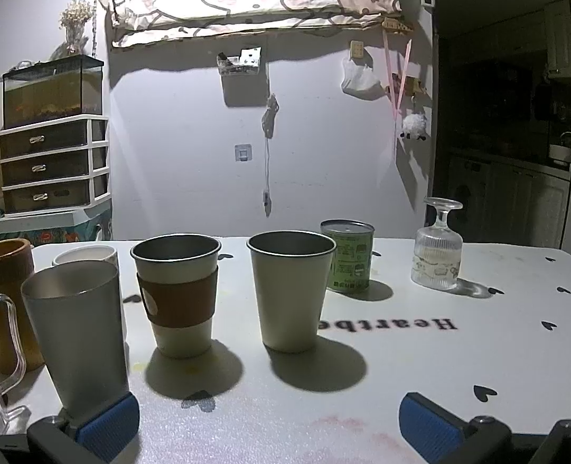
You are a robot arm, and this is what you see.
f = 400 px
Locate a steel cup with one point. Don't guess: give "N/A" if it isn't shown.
290,289
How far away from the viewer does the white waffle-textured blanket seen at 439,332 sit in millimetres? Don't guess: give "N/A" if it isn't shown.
N/A
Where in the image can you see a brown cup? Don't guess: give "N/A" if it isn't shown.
4,272
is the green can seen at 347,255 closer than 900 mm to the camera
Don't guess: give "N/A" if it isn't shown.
yes
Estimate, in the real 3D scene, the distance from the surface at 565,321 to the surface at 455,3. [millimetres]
approximately 2613 mm
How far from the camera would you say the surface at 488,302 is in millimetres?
approximately 484 mm
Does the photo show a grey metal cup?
yes
